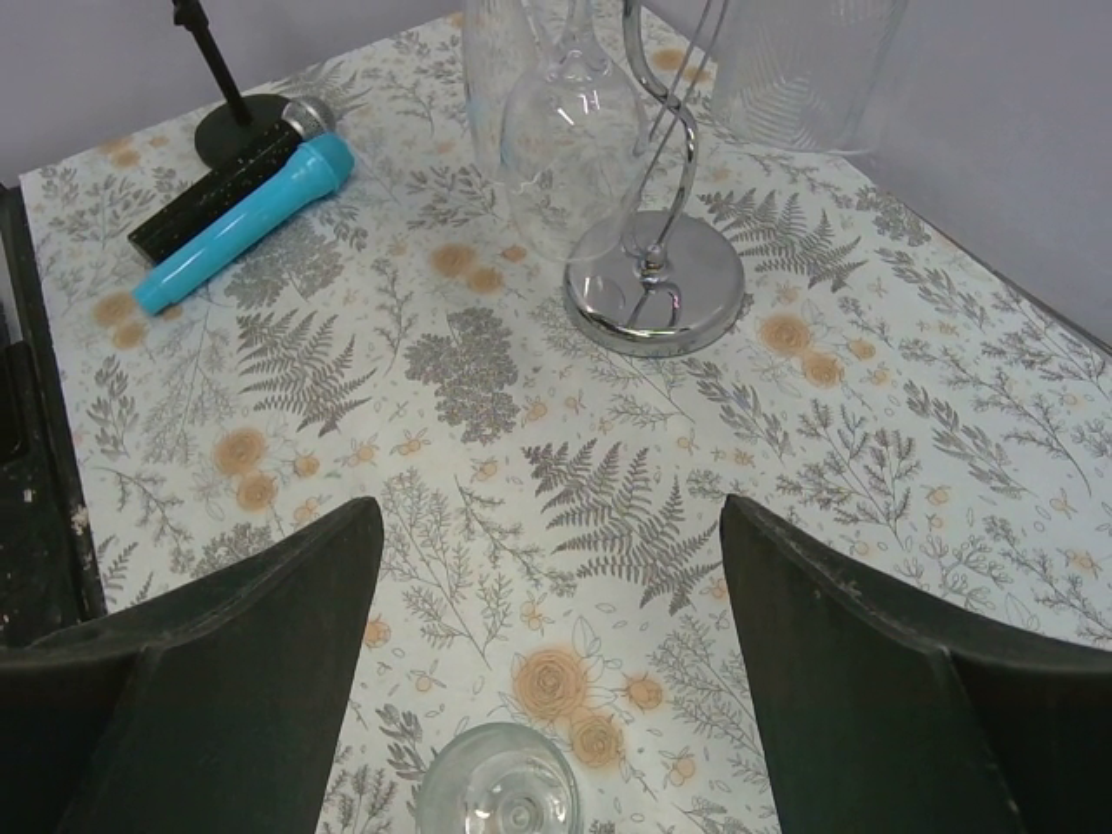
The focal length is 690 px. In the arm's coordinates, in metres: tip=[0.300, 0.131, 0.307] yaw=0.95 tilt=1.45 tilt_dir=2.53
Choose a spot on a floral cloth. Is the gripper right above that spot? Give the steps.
Floral cloth: pixel (388, 355)
Spot straight below the gripper: (584, 735)
Offset right in the picture ≈ -0.153 m
Offset up in the picture ≈ 0.281 m
Picture right, in the arm's axes = (cos(yaw), sin(yaw)) = (cos(0.95), sin(0.95)) = (0.582, 0.813)
Picture up, in the arm's axes = (-sin(yaw), cos(yaw)) = (-0.813, 0.582)
Move = offset right * picture right + offset up * picture up = -0.153 * (0.582, 0.813) + 0.281 * (-0.813, 0.582) = (-0.317, 0.039) m
Target = tip + move = (0.300, 0.131) + (-0.317, 0.039) = (-0.017, 0.170) m
Length of the move = sqrt((-0.317)^2 + 0.039^2) = 0.319 m
Lined up (within 0.02 m)? 0.319 >= 0.02, so no
